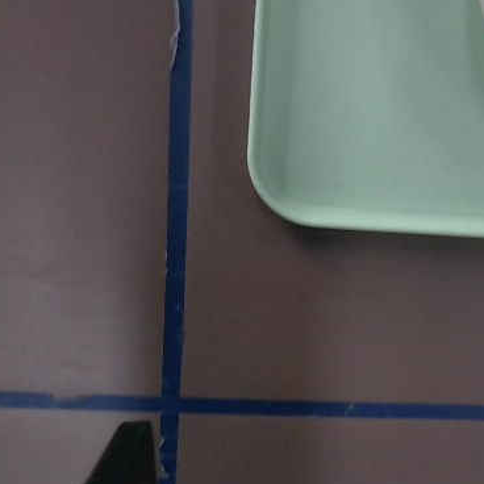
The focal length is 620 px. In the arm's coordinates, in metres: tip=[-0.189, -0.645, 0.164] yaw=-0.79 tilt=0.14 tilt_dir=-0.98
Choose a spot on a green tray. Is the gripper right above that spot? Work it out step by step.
Green tray: pixel (393, 124)
Where the gripper would land: (276, 290)
Error right in the picture ≈ 0.060 m
Error up in the picture ≈ 0.083 m
Picture right, in the arm's axes = (cos(yaw), sin(yaw)) = (cos(-0.79), sin(-0.79)) = (0.704, -0.710)
Picture up, in the arm's axes = (-sin(yaw), cos(yaw)) = (0.710, 0.704)
Move = error right × picture right + error up × picture up = 0.060 × (0.704, -0.710) + 0.083 × (0.710, 0.704) = (0.101, 0.016) m
Target = tip + move = (-0.189, -0.645) + (0.101, 0.016) = (-0.088, -0.629) m
Distance to move = √(0.101² + 0.016²) = 0.102 m
Lined up (within 0.02 m)? 0.102 ≥ 0.02, so no
